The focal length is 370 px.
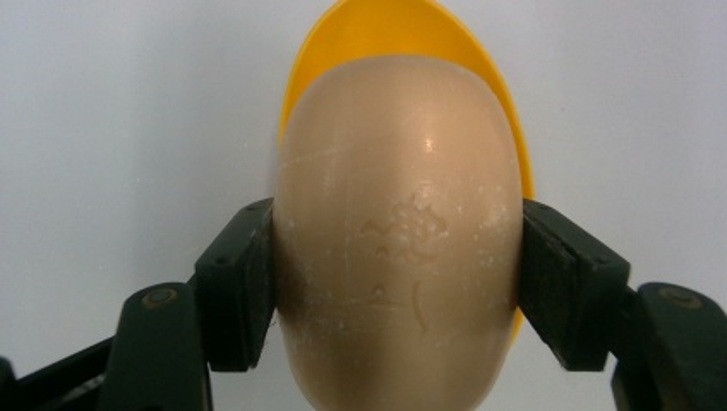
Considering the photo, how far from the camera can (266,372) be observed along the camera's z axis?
16.5cm

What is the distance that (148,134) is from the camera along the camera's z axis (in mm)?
162

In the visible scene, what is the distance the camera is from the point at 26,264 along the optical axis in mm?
160

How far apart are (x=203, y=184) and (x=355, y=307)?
0.380 feet

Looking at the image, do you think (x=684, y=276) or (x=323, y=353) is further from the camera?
(x=684, y=276)

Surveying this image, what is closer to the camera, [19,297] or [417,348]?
[417,348]

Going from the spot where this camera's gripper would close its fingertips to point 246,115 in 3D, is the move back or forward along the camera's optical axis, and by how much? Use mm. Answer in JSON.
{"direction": "forward", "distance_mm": 52}

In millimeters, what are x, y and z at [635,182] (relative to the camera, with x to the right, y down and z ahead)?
(126, -11, 171)

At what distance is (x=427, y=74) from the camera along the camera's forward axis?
7.6cm

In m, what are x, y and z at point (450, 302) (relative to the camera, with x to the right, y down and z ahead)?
(0.018, 0.020, 0.075)

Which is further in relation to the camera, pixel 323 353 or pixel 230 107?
pixel 230 107

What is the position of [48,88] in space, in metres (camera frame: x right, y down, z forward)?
(-0.136, -0.051, 0.160)

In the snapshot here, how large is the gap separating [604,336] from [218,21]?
17.8 centimetres

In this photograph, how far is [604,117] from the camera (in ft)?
0.560

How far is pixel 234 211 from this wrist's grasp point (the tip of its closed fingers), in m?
0.083

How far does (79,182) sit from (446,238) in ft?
0.544

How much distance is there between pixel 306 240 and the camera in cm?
7.7

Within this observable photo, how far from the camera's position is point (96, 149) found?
0.161m

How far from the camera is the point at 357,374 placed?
7.7 cm

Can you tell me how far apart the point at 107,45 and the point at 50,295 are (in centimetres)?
11.2

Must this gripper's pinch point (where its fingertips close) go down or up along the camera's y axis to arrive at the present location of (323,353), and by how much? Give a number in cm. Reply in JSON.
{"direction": "down", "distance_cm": 2.5}

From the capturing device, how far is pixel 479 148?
0.076 m

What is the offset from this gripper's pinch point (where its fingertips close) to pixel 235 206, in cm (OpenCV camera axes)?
(-6.5, -0.6, 5.1)

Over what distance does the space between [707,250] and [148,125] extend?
0.261 meters
